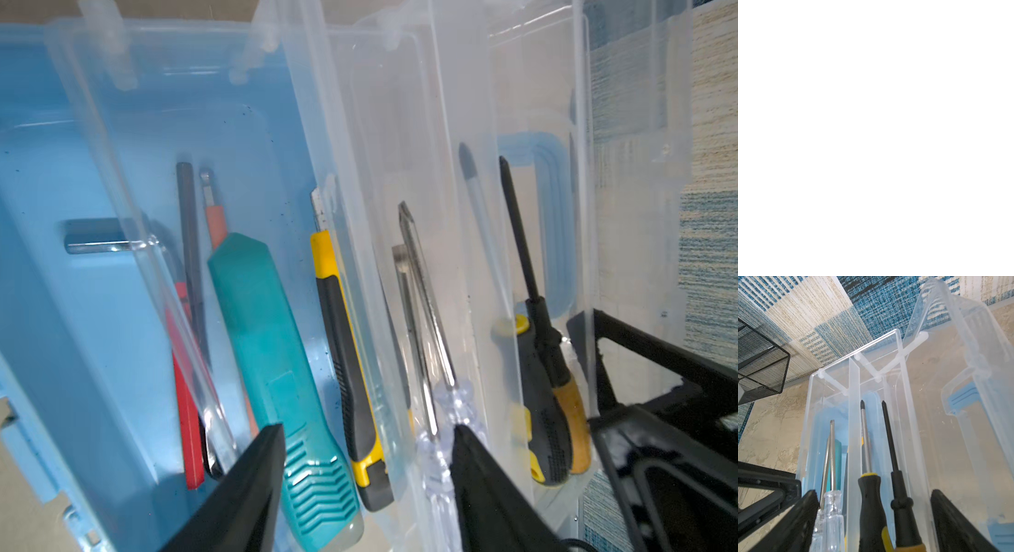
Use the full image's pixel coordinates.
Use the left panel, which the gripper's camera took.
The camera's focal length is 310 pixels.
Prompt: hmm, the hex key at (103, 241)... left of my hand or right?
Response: Looks like left.

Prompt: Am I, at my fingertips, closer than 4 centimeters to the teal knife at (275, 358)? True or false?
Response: false

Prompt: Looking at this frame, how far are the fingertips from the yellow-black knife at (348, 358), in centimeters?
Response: 6.0 centimeters from the fingertips.

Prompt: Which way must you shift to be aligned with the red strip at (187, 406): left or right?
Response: For the red strip at (187, 406), it's left.

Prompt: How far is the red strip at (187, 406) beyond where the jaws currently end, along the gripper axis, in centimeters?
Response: Roughly 8.0 centimeters ahead of the tips.

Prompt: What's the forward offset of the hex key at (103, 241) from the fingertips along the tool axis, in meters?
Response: Roughly 0.100 meters ahead of the tips.

